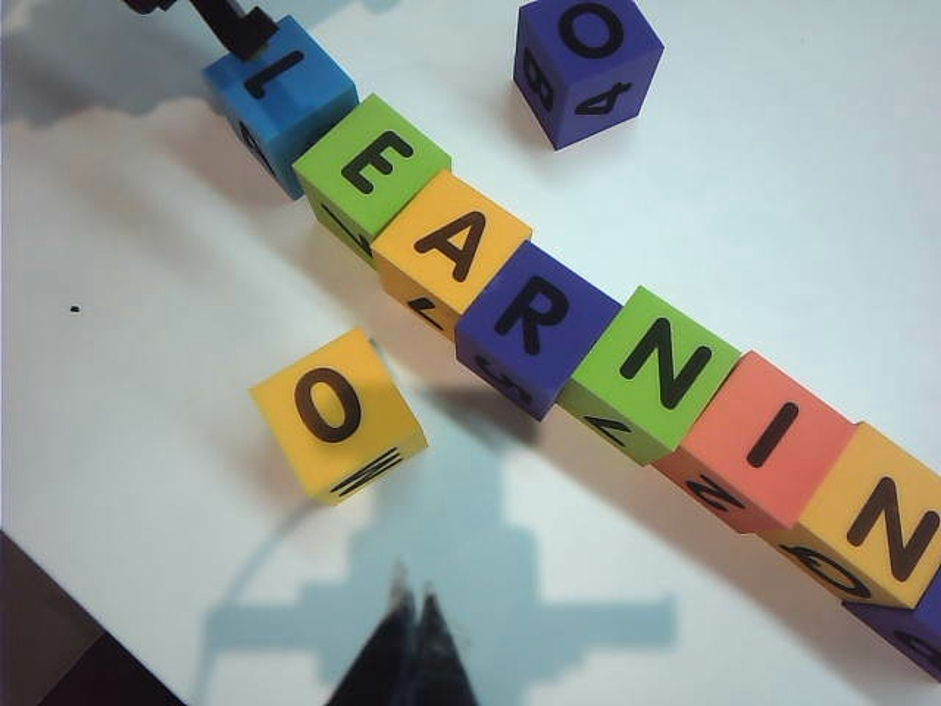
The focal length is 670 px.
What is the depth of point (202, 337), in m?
0.32
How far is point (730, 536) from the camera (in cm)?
29.6
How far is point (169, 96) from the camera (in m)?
0.35
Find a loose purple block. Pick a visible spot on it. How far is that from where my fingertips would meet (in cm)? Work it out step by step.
Where the fingertips would meet: at (416, 611), depth ≈ 9.6 cm
Loose purple block: at (587, 65), depth ≈ 30.1 cm
Forward = object depth − fingertip depth = 30.1 − 9.6 = 20.5 cm
Right of the fingertips ≈ 5.7 cm
Down from the fingertips ≈ -16.5 cm
Distance = √(forward² + right² + down²) = √(20.5² + 5.7² + (-16.5)²) = 26.9 cm
